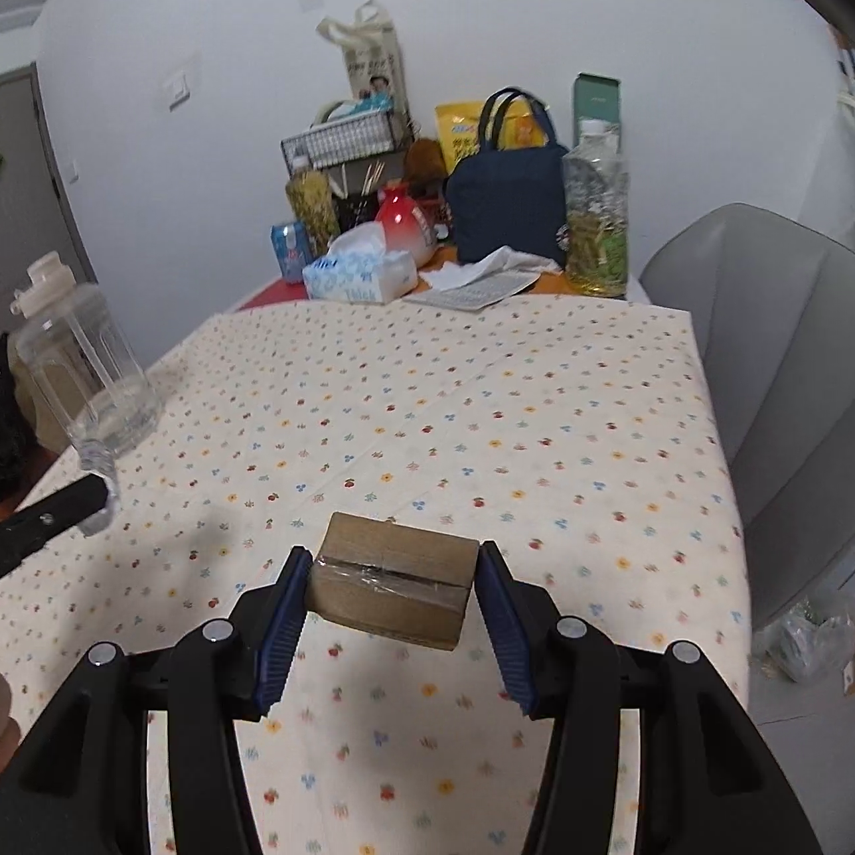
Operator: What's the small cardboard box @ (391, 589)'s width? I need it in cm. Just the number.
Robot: 4.5
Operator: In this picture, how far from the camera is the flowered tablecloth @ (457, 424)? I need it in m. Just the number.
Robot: 0.308
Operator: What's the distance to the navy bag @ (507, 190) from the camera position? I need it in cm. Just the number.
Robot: 47.1
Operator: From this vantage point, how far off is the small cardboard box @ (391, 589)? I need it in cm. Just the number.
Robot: 10.9
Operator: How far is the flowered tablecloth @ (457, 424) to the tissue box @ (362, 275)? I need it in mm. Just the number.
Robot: 282
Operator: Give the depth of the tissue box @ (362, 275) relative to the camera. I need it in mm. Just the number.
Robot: 485
